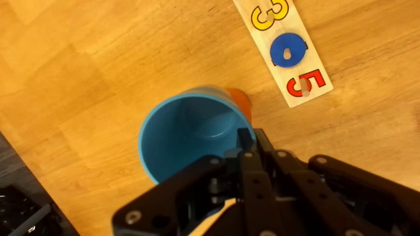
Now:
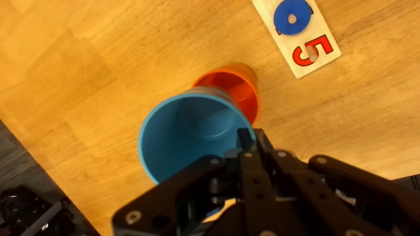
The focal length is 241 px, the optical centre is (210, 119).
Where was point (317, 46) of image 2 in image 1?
[310, 79]
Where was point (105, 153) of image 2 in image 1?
[98, 165]
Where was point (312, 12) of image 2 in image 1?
[307, 47]
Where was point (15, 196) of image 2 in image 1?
[4, 196]
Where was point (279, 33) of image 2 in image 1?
[274, 64]
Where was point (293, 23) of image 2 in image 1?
[288, 59]
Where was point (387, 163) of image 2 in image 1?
hidden
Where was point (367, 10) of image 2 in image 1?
[359, 49]
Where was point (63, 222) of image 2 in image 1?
[50, 225]
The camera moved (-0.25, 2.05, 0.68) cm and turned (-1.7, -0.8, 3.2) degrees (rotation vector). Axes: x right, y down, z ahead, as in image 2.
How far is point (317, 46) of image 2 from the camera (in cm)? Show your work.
In image 1: (310, 79)
Lens distortion: small
Corrected for the turn = (310, 79) rotated by (1.7, 0.8, -3.2) degrees = (312, 66)
Parallax in y = 66 - 46 = 20 px
Pixels from centre = 66 - 119 = -53 px
Depth = (focal length × move down - pixels from centre × move ahead) / parallax = (241 × 2.05 - (-53) × 0.68) / 20 = (494.05 - (-36.04)) / 20 = 530.09 / 20 = 26.5 cm
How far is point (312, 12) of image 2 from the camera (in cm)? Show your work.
In image 1: (307, 47)
Lens distortion: small
Corrected for the turn = (307, 47) rotated by (1.7, 0.8, -3.2) degrees = (307, 33)
Parallax in y = 33 - 12 = 21 px
Pixels from centre = 33 - 119 = -86 px
Depth = (focal length × move down - pixels from centre × move ahead) / parallax = (241 × 2.05 - (-86) × 0.68) / 21 = (494.05 - (-58.48)) / 21 = 552.53 / 21 = 26.3 cm
